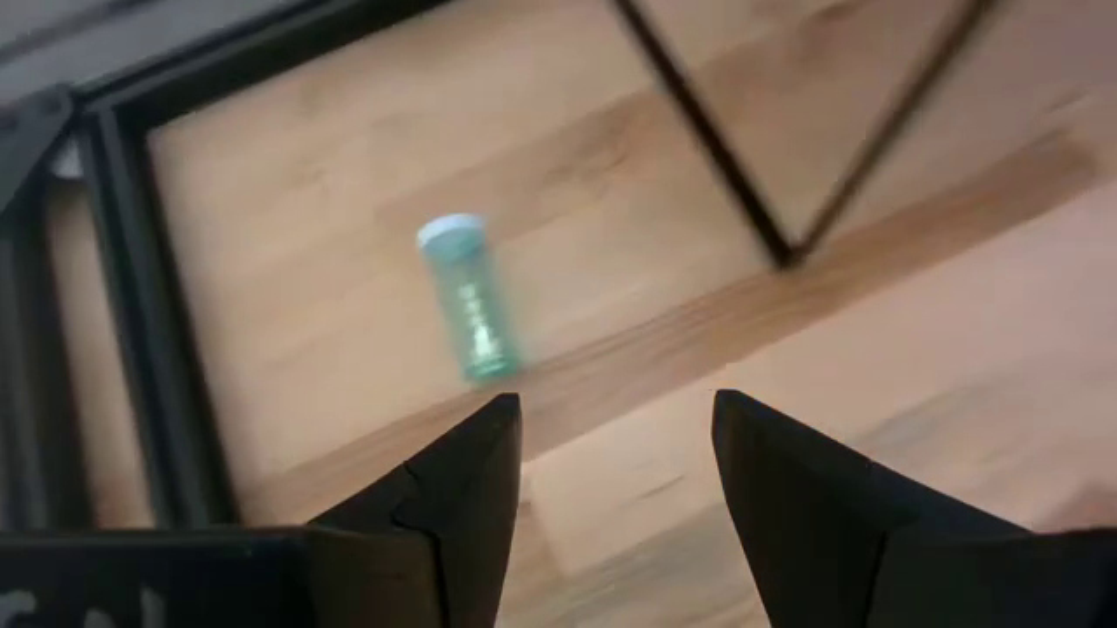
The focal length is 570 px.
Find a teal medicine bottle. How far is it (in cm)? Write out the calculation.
Location: (451, 236)
Edge pixels: (446, 217), (490, 379)
Apparent size = √((490 − 446)² + (379 − 217)²) = 168 px
True size ≈ 7.3 cm
Depth = focal length × true size / apparent size = 570 × 7.3 / 168 = 24.8 cm
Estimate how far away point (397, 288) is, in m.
0.242
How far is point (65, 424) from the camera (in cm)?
22.0
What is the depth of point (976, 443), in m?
0.209
